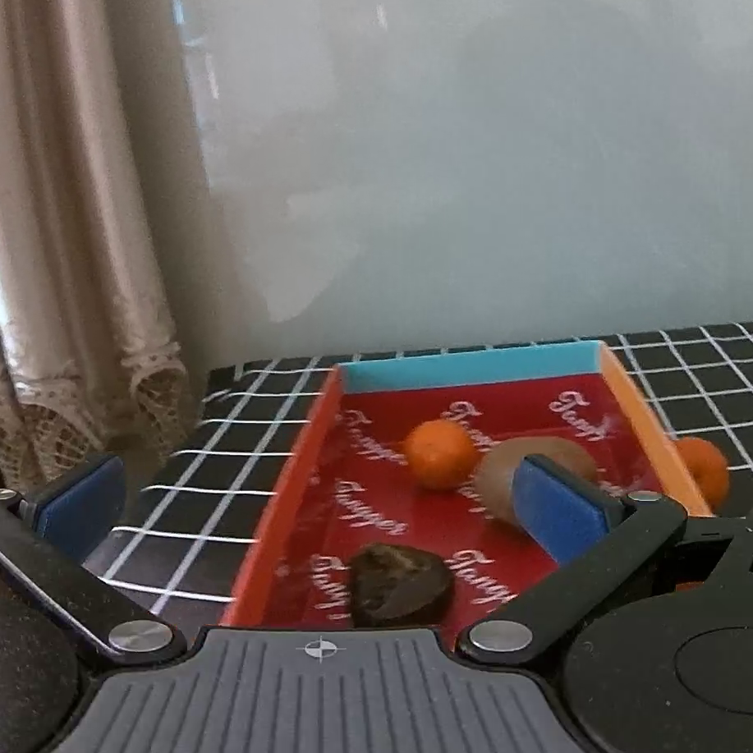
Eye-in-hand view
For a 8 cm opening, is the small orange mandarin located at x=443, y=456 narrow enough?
yep
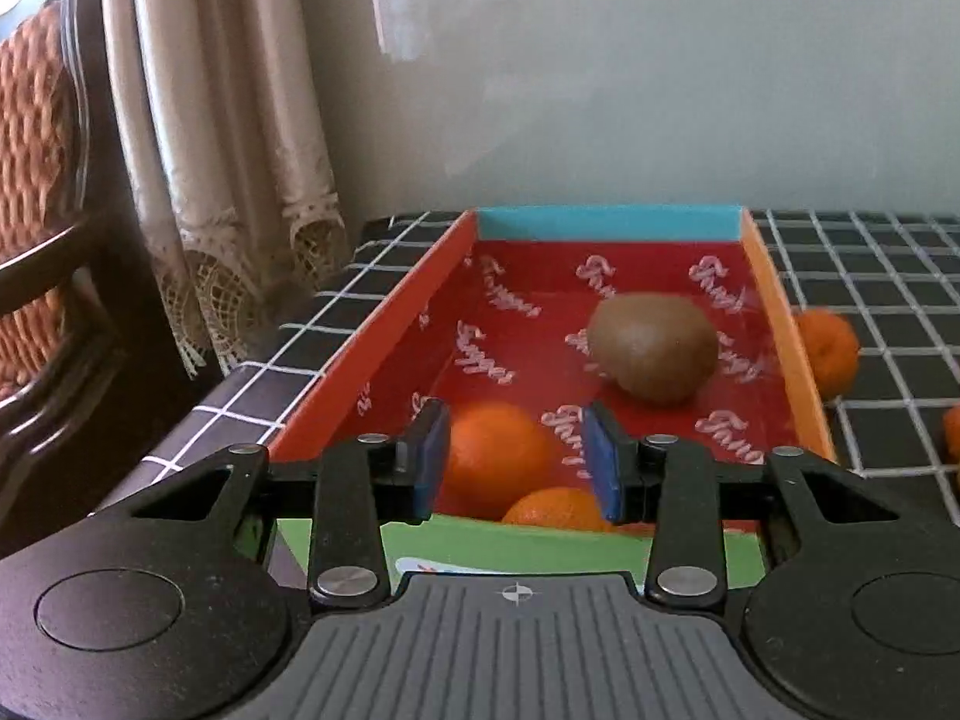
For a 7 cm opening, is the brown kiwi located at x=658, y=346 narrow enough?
yep
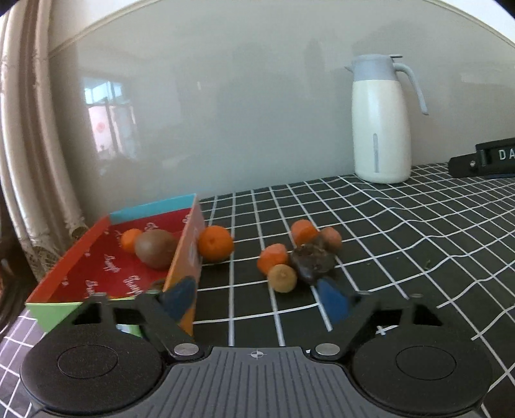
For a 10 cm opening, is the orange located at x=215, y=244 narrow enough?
yep
